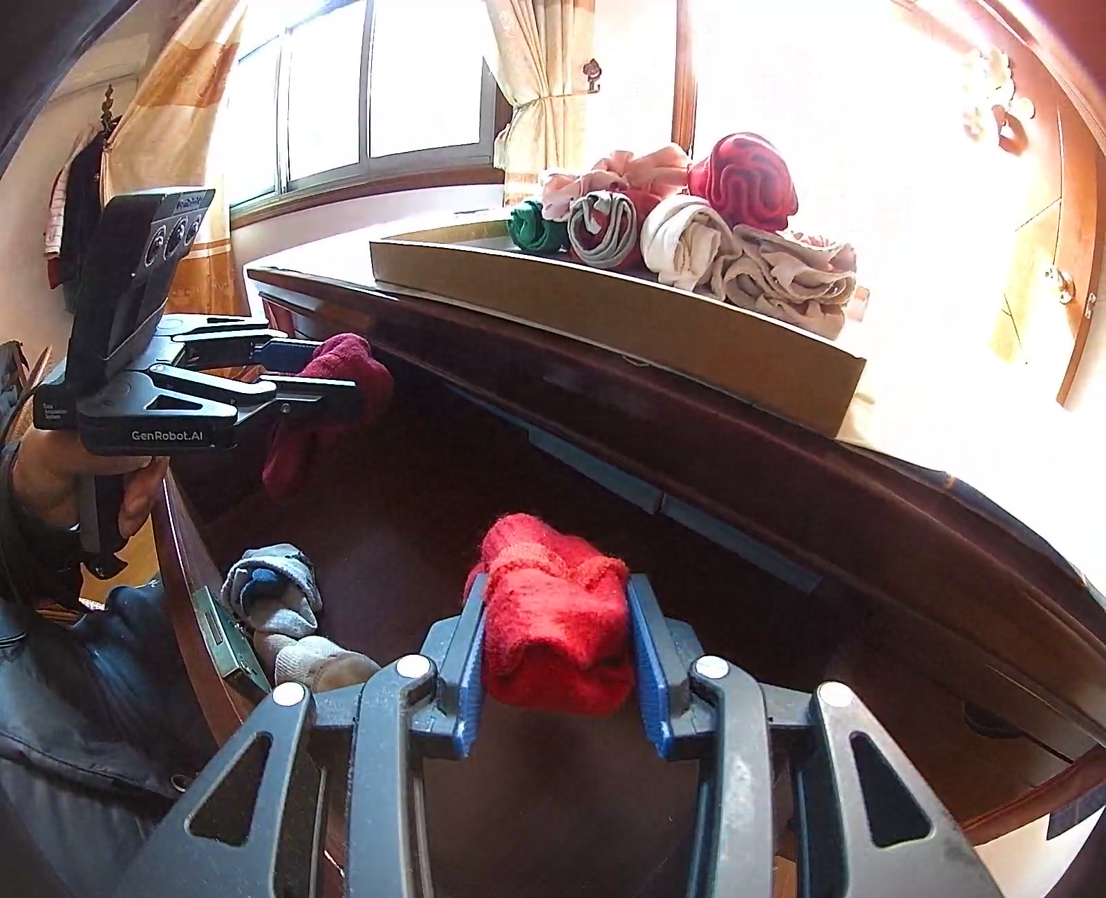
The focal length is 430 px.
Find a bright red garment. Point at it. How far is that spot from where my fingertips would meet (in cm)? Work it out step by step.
Where the fingertips would meet: at (562, 593), depth ≈ 12.9 cm
Bright red garment: at (554, 597), depth ≈ 9.8 cm
Forward = object depth − fingertip depth = 9.8 − 12.9 = -3.1 cm
Right of the fingertips ≈ -0.2 cm
Down from the fingertips ≈ -0.8 cm
Total distance = √(forward² + right² + down²) = √((-3.1)² + (-0.2)² + (-0.8)²) = 3.2 cm
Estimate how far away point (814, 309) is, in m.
0.204
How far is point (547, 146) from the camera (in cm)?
94.9
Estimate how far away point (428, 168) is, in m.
1.149
